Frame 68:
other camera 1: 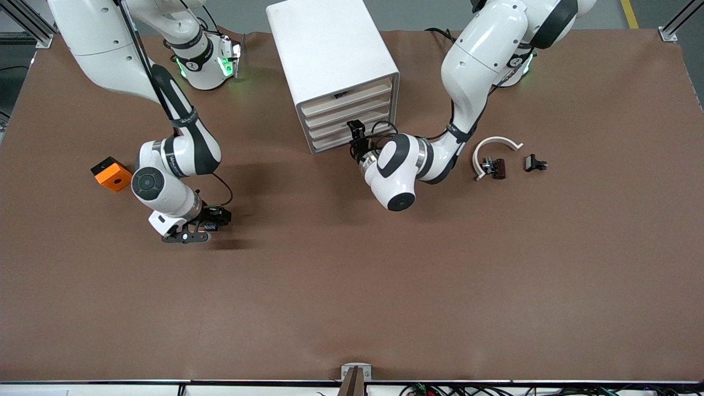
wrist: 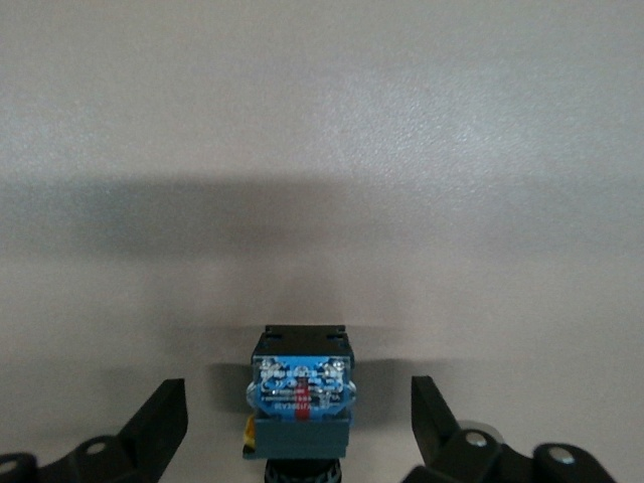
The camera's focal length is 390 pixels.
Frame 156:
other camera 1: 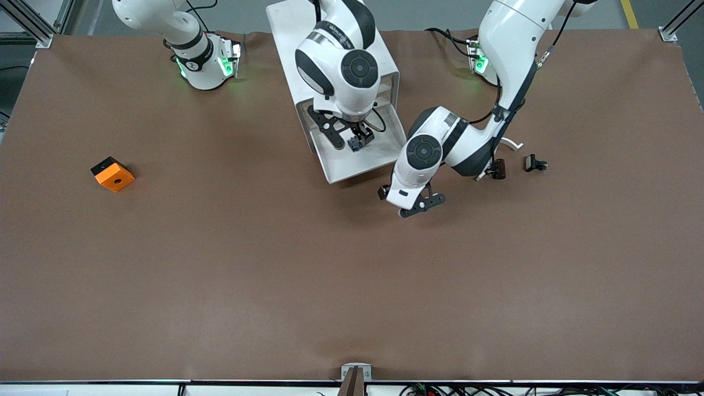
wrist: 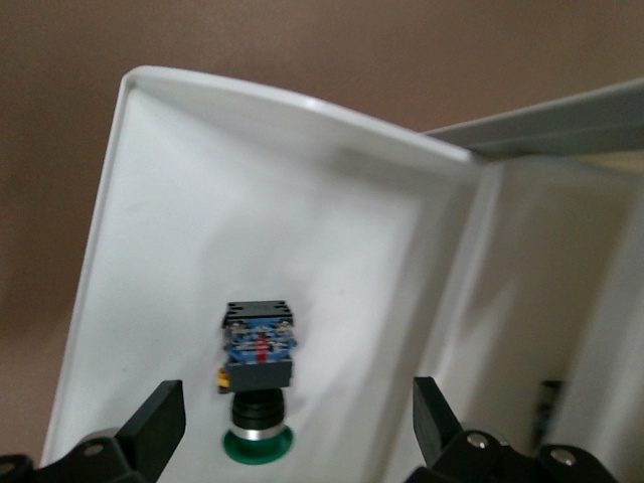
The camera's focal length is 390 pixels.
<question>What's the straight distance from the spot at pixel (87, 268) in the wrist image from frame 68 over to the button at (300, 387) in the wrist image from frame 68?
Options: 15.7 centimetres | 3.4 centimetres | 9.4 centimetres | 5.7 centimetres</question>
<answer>9.4 centimetres</answer>
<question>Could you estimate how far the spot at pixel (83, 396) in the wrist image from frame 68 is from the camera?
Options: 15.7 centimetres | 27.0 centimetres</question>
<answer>15.7 centimetres</answer>
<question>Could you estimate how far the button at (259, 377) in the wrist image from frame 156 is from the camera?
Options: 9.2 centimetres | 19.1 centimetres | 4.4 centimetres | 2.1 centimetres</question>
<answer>19.1 centimetres</answer>
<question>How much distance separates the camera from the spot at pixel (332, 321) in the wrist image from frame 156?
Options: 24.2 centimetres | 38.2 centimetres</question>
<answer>24.2 centimetres</answer>
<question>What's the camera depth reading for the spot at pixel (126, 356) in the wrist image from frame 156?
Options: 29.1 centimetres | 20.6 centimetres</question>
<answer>20.6 centimetres</answer>
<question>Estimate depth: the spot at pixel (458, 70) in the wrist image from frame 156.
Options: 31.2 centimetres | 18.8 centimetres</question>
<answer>31.2 centimetres</answer>
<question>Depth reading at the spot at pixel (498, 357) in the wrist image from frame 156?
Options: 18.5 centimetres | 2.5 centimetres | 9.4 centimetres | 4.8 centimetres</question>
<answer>18.5 centimetres</answer>
